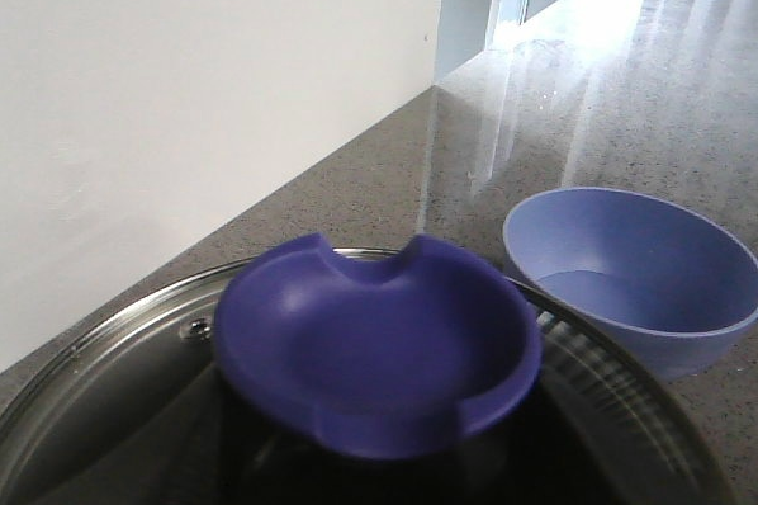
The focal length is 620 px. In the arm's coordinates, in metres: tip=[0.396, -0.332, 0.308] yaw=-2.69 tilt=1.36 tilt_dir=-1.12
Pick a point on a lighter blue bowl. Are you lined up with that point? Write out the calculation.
Lighter blue bowl: at (663, 278)
Going straight down, the gripper lands at: (381, 405)
Error right in the image ≈ 0.196 m
Error up in the image ≈ 0.257 m
Image right, in the arm's axes = (cos(yaw), sin(yaw)) = (cos(-2.69), sin(-2.69)) = (-0.900, -0.436)
Image up, in the arm's axes = (-sin(yaw), cos(yaw)) = (0.436, -0.900)
Move = error right * image right + error up * image up = 0.196 * (-0.900, -0.436) + 0.257 * (0.436, -0.900) = (-0.064, -0.317) m
Target = tip + move = (0.396, -0.332) + (-0.064, -0.317) = (0.332, -0.649) m
Distance to move = sqrt((-0.064)^2 + (-0.317)^2) = 0.323 m
Lined up (within 0.02 m)? 0.323 >= 0.02, so no
